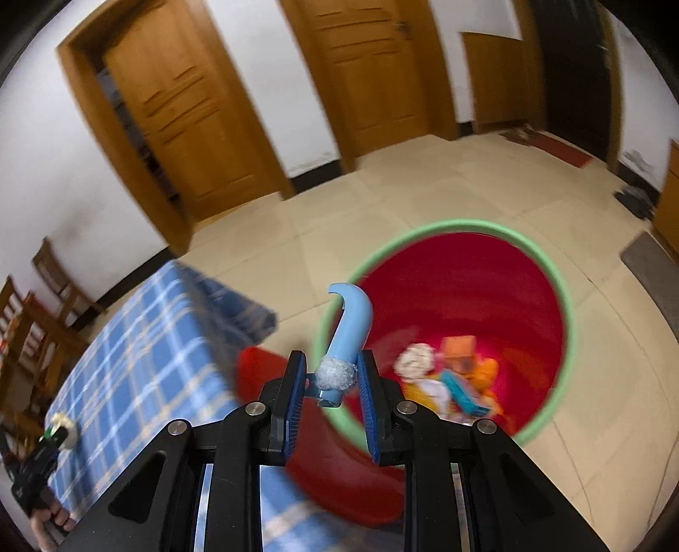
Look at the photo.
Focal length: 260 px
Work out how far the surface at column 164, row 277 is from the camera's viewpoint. 38.2 centimetres
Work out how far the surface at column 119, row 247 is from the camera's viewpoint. 144.6 centimetres
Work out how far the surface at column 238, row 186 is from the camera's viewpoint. 173.0 centimetres
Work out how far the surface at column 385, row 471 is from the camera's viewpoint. 29.0 centimetres
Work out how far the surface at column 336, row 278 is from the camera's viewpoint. 104.3 centimetres
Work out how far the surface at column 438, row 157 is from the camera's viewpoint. 147.7 centimetres
